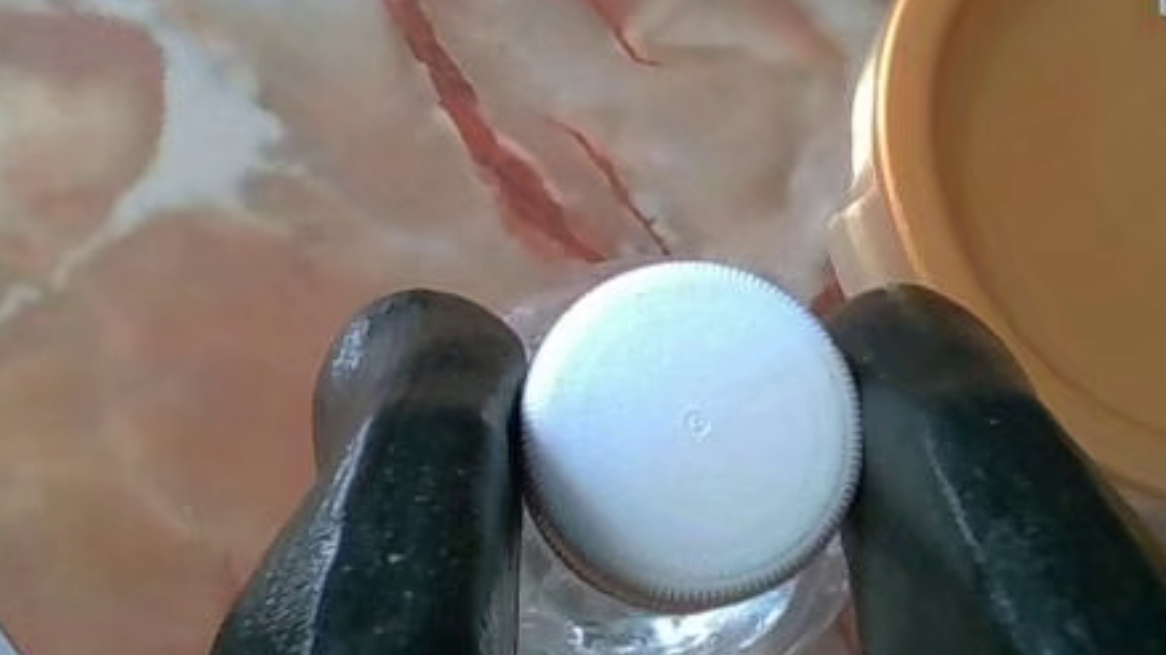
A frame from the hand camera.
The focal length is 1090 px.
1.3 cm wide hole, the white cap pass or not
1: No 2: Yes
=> 1
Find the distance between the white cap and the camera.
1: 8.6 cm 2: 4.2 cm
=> 1
